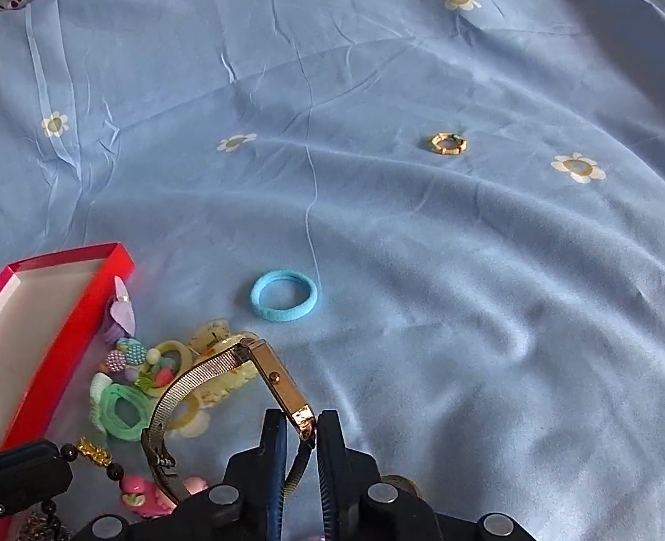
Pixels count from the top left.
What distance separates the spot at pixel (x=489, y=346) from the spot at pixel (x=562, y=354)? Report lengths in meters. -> About 0.036m.
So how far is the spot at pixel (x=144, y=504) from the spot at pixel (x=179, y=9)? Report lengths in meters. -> About 0.577m.
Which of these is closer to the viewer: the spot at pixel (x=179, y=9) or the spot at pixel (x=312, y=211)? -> The spot at pixel (x=312, y=211).
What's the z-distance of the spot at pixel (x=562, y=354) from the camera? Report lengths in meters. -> About 0.148m.
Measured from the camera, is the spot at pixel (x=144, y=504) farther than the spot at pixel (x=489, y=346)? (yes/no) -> No.
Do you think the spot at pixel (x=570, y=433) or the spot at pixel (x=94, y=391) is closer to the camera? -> The spot at pixel (x=570, y=433).
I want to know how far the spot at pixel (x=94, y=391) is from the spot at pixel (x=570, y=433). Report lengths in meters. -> About 0.236m.
